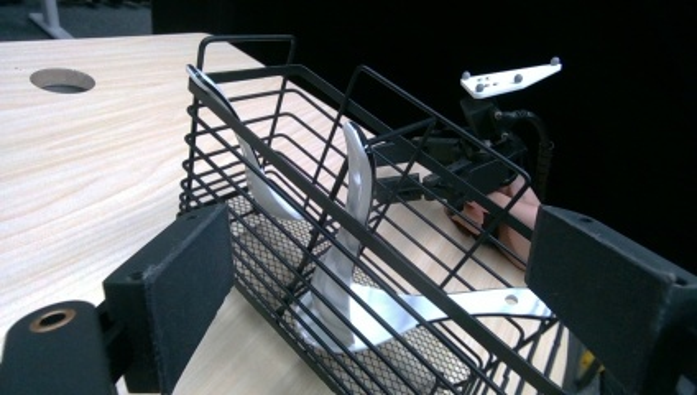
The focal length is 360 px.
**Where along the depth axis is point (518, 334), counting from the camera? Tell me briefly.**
From where the picture was taken, point (518, 334) is about 29.2 cm away.

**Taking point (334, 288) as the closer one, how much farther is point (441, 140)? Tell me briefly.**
How much farther point (441, 140) is than point (334, 288) from the camera: 18.8 cm.

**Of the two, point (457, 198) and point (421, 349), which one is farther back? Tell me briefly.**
As for point (457, 198) and point (421, 349), the farther away is point (457, 198).

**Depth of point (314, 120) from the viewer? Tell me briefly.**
From the lens, point (314, 120) is about 45.3 cm away.

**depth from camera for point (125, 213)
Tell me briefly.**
Along the camera's viewing axis, point (125, 213) is 25.7 cm out.

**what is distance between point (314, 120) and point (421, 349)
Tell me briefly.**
The distance separating point (314, 120) and point (421, 349) is roughly 30.5 cm.

